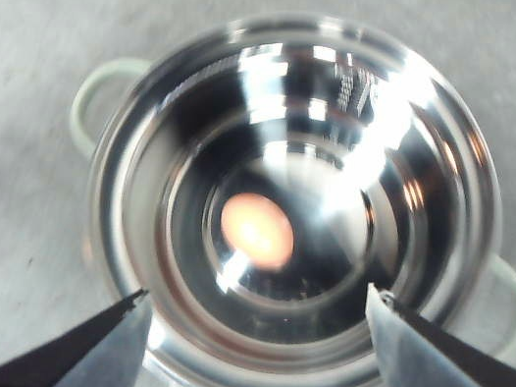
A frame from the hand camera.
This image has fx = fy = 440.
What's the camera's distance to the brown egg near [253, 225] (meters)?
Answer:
0.346m from the camera.
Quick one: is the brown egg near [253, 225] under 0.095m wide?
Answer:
Yes
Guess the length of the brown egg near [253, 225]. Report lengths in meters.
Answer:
Somewhere around 0.067m.
